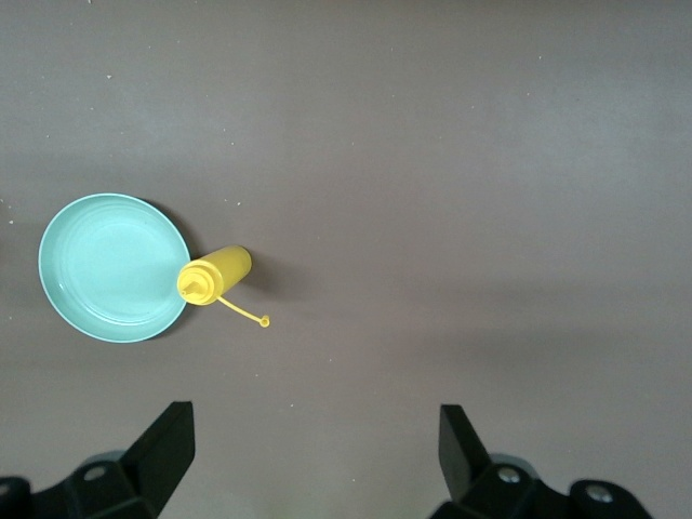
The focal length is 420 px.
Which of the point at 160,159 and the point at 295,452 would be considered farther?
the point at 295,452

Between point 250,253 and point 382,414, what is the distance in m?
0.296

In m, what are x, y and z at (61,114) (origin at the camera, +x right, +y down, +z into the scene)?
(-0.370, -0.189, 0.532)

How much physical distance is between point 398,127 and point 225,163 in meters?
0.229

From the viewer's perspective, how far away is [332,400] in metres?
0.599

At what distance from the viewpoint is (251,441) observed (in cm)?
61.1

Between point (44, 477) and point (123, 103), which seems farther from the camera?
point (44, 477)

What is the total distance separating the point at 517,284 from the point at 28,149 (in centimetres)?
67.2

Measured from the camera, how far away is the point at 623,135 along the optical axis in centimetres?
53.9

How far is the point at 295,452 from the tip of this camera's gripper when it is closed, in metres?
0.506

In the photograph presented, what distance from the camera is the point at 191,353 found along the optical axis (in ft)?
1.925

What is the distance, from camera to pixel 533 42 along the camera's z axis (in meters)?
0.520

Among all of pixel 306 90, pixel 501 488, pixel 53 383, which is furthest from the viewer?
pixel 53 383

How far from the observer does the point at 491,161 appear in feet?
1.785

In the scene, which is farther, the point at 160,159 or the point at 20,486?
the point at 160,159

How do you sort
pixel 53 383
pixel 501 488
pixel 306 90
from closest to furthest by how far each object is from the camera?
pixel 501 488, pixel 306 90, pixel 53 383

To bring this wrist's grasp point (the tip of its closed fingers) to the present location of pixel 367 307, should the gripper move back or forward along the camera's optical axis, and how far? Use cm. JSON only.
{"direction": "forward", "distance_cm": 41.1}

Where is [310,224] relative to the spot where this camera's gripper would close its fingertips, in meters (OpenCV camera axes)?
(-0.039, -0.109, 0.392)

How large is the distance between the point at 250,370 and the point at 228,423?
0.090 metres

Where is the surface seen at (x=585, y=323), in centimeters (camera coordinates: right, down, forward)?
(33.1, 8.7, 58.1)

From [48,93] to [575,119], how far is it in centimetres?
67.7

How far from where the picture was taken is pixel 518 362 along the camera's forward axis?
0.590 metres

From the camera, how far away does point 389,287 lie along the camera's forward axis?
57.0cm

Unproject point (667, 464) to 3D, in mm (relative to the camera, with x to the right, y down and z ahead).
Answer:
(475, 302, 618)

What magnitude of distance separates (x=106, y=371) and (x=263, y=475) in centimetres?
27.3

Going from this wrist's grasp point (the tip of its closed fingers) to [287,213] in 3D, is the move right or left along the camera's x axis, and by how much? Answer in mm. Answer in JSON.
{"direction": "left", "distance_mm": 71}

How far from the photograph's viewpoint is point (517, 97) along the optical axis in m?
0.531
